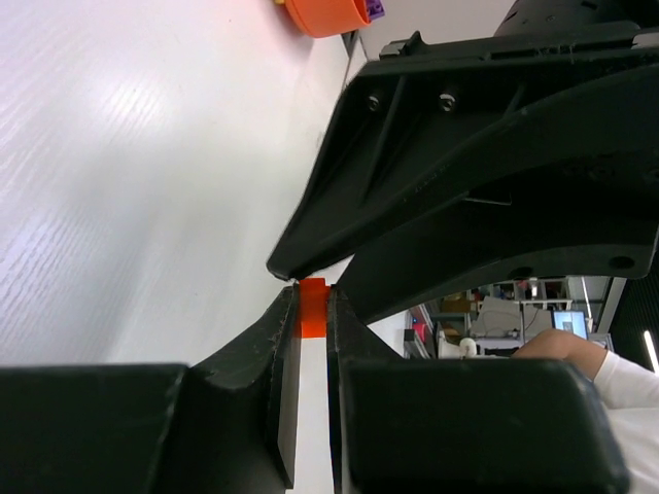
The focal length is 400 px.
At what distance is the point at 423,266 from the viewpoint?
0.16 metres

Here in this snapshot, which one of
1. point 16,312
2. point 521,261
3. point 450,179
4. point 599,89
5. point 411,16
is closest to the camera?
point 599,89

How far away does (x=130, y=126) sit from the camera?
11.00 inches

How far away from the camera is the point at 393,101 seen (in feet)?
0.45

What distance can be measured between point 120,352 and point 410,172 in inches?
8.90

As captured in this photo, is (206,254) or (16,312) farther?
(206,254)

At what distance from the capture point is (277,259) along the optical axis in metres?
0.14

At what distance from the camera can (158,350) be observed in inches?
11.29

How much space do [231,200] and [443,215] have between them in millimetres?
255

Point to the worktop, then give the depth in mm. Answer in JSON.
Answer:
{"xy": [124, 185], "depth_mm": 271}

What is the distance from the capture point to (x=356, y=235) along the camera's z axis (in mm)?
129

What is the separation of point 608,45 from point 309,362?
433mm

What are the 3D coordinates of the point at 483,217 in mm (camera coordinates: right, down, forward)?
(61, -12, 162)

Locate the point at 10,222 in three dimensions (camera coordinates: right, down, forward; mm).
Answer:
(-166, -13, 206)

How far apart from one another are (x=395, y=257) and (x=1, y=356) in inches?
7.82

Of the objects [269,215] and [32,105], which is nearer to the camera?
[32,105]

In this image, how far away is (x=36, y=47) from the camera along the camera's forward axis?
225 mm

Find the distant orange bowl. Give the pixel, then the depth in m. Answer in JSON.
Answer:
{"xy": [323, 15], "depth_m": 0.493}

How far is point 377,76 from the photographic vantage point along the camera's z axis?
0.14m
